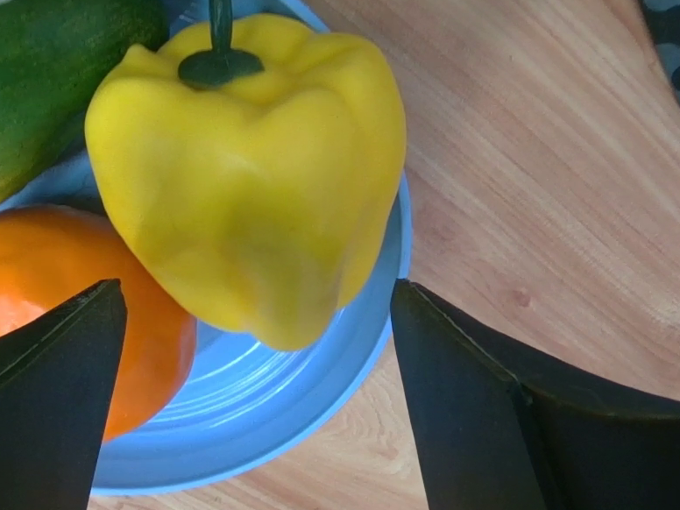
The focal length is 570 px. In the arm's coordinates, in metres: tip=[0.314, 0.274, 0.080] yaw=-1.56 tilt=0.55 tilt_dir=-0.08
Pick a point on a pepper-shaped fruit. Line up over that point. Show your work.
Pepper-shaped fruit: pixel (248, 119)
Going straight down, the gripper lands at: (255, 293)
Error right in the picture: about -0.001 m
Error up in the picture: about 0.048 m
Picture right, in the arm's axes = (cos(yaw), sin(yaw)) = (cos(-1.56), sin(-1.56)) = (0.011, -1.000)
Picture up, in the arm's axes = (-sin(yaw), cos(yaw)) = (1.000, 0.011)
Move = error right * picture right + error up * picture up = -0.001 * (0.011, -1.000) + 0.048 * (1.000, 0.011) = (0.048, 0.002) m
Target = tip + move = (0.314, 0.274) + (0.048, 0.002) = (0.362, 0.276) m
Length of the move = sqrt(0.048^2 + 0.002^2) = 0.048 m
Already lined up (within 0.02 m)? 0.048 >= 0.02, so no
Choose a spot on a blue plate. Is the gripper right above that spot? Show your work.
Blue plate: pixel (259, 395)
Going straight down, the gripper lands at: (255, 293)
Error right in the picture: about 0.002 m
Error up in the picture: about -0.072 m
Picture right, in the arm's axes = (cos(yaw), sin(yaw)) = (cos(-1.56), sin(-1.56)) = (0.011, -1.000)
Picture up, in the arm's axes = (-sin(yaw), cos(yaw)) = (1.000, 0.011)
Move = error right * picture right + error up * picture up = 0.002 * (0.011, -1.000) + (-0.072) * (1.000, 0.011) = (-0.072, -0.003) m
Target = tip + move = (0.314, 0.274) + (-0.072, -0.003) = (0.242, 0.271) m
Length of the move = sqrt((-0.072)^2 + (-0.003)^2) = 0.072 m
Lined up (within 0.02 m)? 0.072 >= 0.02, so no
